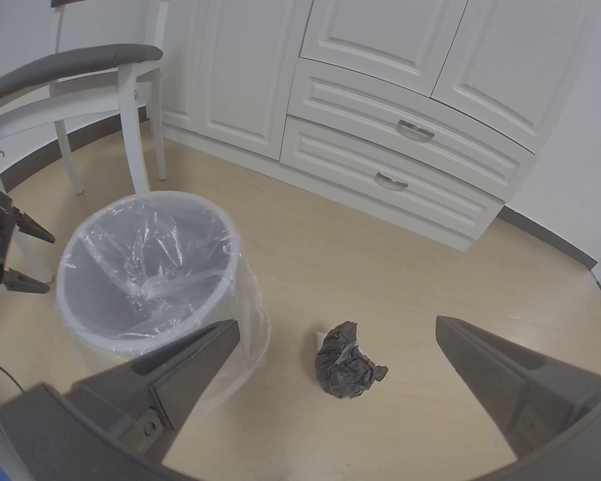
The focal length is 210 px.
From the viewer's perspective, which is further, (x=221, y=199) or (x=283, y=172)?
(x=283, y=172)

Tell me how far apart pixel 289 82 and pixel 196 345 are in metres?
0.708

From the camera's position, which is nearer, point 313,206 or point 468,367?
point 468,367

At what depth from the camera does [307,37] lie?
449 mm

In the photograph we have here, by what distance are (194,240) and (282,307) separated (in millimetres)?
252

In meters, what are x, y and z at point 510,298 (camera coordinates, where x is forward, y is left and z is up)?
(0.552, -0.754, -0.241)

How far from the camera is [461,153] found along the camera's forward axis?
47.7cm

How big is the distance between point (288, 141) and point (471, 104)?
23.12 inches

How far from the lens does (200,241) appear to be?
288 millimetres

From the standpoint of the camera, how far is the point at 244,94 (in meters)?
0.636

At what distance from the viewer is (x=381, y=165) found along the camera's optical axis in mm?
616

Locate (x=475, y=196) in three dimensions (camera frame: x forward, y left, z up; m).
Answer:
(0.539, -0.560, 0.130)

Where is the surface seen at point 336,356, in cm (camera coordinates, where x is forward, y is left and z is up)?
(27.6, -4.5, -16.0)

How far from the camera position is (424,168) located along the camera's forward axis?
22.00 inches

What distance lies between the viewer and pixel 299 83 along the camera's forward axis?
54.4cm

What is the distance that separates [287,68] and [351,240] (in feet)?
1.885

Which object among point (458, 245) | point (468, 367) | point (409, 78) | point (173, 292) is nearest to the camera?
point (468, 367)

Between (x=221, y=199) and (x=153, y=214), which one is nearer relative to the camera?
(x=153, y=214)

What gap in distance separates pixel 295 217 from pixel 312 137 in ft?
0.886

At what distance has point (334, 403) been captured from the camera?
33.9 cm

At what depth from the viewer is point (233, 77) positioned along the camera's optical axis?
1.995 ft

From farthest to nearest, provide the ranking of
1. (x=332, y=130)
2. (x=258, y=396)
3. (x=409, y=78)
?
(x=332, y=130) → (x=409, y=78) → (x=258, y=396)

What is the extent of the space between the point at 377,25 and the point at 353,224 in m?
0.610
